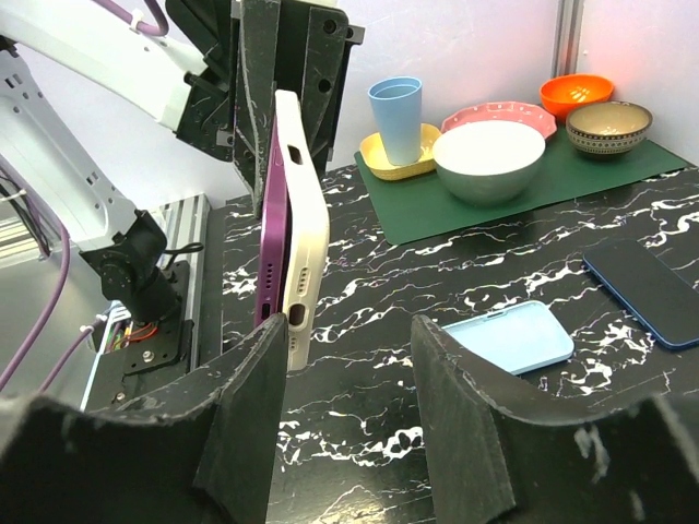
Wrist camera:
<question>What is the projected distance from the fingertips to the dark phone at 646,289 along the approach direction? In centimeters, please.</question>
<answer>around 19.4 cm</answer>
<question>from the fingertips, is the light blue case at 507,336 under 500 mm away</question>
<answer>yes</answer>
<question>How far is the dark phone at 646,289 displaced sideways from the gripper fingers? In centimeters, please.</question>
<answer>31.9 cm to the right</answer>
